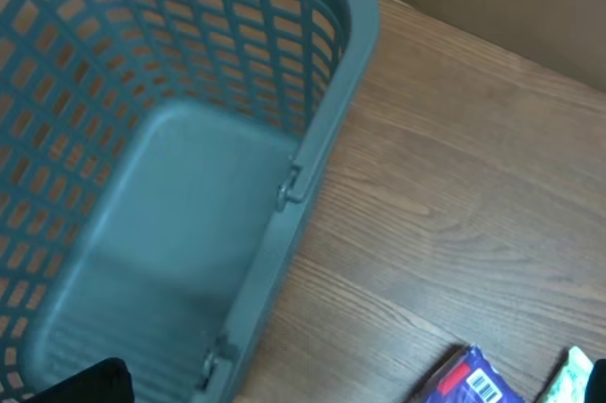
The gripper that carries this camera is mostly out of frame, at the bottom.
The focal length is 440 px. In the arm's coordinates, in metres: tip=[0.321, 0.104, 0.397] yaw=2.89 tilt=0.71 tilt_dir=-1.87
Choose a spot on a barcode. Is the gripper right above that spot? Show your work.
Barcode: pixel (478, 380)
Spot straight below the gripper: (335, 354)
Offset right in the picture ≈ 0.140 m
Offset up in the picture ≈ -0.024 m
Picture right, in the arm's axes = (cos(yaw), sin(yaw)) = (cos(2.89), sin(2.89)) = (-0.969, 0.249)
Picture up, in the arm's axes = (-sin(yaw), cos(yaw)) = (-0.249, -0.969)
Move = offset right × picture right + offset up × picture up = 0.140 × (-0.969, 0.249) + (-0.024) × (-0.249, -0.969) = (-0.130, 0.058) m
Target = tip + move = (0.321, 0.104) + (-0.130, 0.058) = (0.191, 0.162) m
Distance to move = √((-0.130)² + 0.058²) = 0.142 m
Lined up (within 0.02 m)? 0.142 ≥ 0.02, so no
